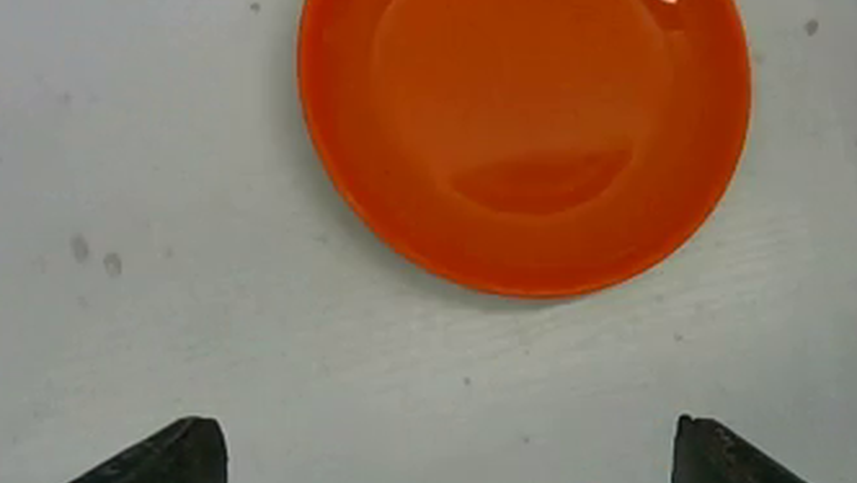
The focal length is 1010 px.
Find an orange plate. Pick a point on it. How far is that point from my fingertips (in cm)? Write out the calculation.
Where the fingertips would meet: at (444, 440), depth ≈ 14.9 cm
Orange plate: at (527, 71), depth ≈ 34.6 cm
Ahead = object depth - fingertip depth = 34.6 - 14.9 = 19.7 cm
Right of the fingertips ≈ 2.1 cm
Down from the fingertips ≈ -10.5 cm
Distance = sqrt(ahead^2 + right^2 + down^2) = sqrt(19.7^2 + 2.1^2 + (-10.5)^2) = 22.4 cm
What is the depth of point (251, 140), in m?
0.339
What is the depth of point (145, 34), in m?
0.337
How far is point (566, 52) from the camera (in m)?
0.348
